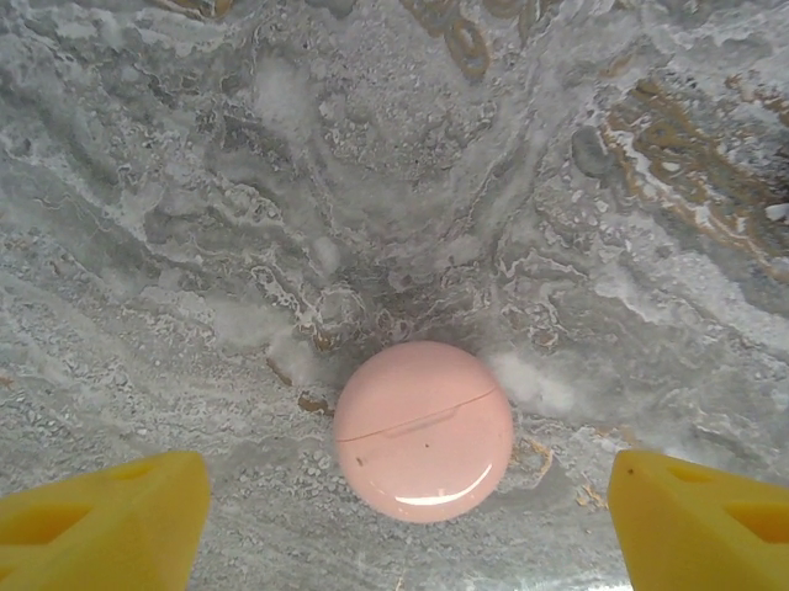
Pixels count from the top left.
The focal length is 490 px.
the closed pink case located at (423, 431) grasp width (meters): 0.047
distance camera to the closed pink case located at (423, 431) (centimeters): 12.5
